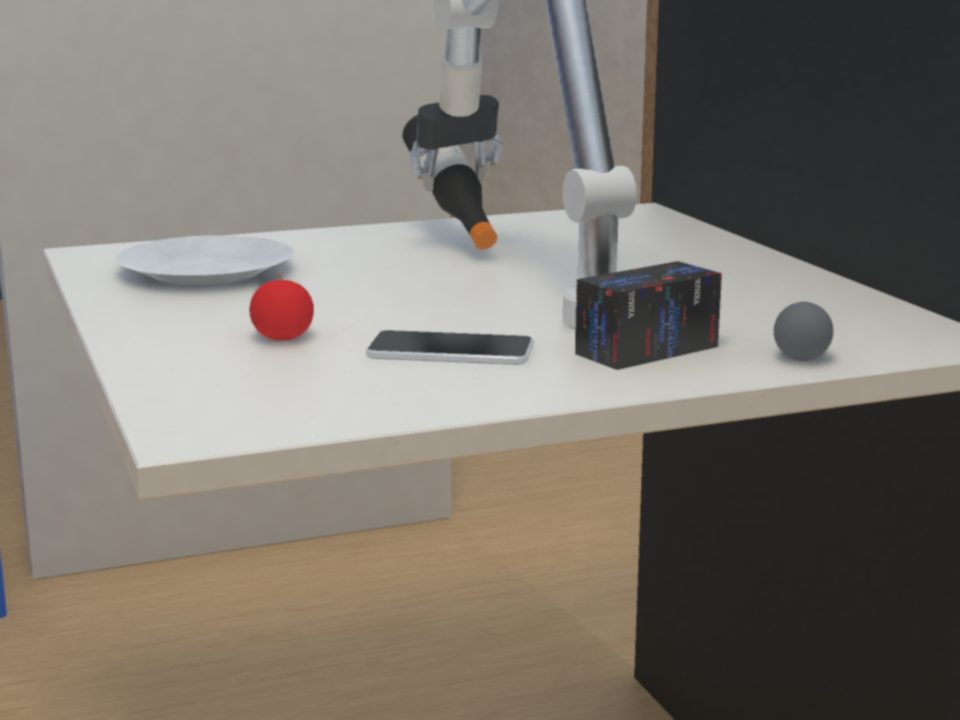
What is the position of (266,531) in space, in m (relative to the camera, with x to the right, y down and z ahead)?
(-0.419, 0.337, 2.901)

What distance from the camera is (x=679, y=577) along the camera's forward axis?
7.303 ft

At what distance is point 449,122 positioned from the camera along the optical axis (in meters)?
1.782

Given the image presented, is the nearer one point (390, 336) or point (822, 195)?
point (390, 336)

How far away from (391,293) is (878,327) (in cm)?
53.3

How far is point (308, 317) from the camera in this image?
1.471m

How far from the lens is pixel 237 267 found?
69.59 inches

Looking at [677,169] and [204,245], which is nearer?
[204,245]

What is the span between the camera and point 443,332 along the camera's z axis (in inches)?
58.51

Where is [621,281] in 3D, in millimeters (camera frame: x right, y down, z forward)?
(135, -75, 1410)

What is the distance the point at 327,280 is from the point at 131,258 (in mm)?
240

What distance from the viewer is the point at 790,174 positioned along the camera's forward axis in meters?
1.827

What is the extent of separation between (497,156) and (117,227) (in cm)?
102.3

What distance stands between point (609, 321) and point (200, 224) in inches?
57.32

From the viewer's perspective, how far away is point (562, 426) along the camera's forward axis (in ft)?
4.207

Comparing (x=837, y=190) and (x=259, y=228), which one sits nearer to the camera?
(x=837, y=190)

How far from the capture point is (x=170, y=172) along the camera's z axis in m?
2.639
